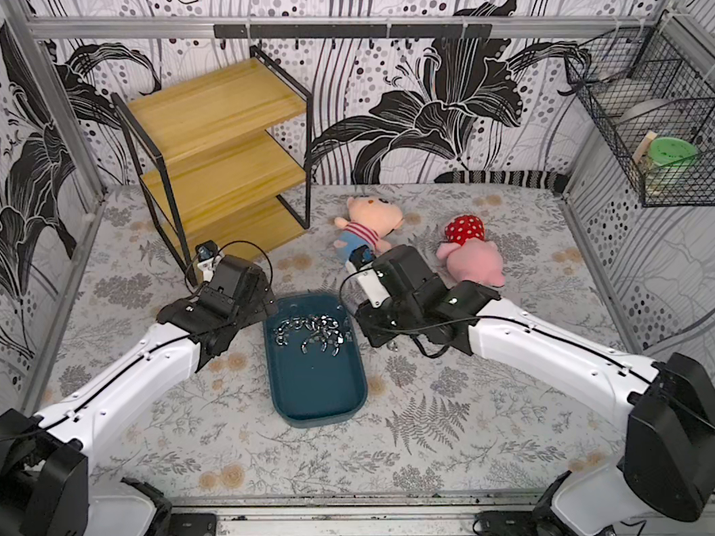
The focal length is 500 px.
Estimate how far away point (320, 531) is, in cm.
76.5
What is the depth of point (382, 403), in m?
0.894
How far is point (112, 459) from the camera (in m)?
0.837
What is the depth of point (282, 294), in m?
1.040
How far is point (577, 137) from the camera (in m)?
1.174
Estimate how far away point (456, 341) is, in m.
0.600
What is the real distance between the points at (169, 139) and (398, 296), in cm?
46.3
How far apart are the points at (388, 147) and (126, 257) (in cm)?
66.0
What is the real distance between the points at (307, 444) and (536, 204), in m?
0.789
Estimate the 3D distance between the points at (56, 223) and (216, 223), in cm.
40.4
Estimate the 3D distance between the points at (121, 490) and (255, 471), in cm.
25.8
